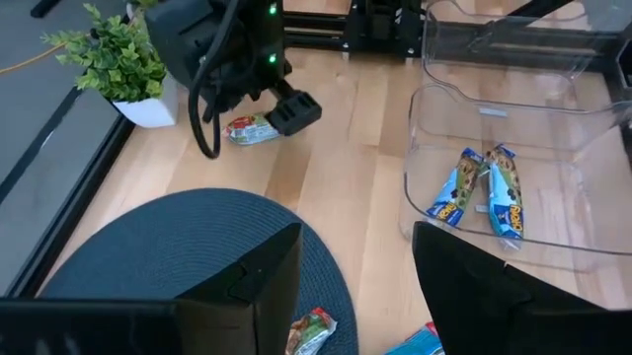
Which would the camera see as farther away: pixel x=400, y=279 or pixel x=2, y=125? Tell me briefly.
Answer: That would be pixel x=2, y=125.
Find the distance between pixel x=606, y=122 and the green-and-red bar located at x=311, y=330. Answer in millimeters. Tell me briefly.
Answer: The distance is about 497 mm.
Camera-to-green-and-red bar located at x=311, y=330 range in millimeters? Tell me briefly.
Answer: 324 mm.
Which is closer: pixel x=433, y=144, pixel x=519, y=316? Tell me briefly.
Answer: That would be pixel x=519, y=316.
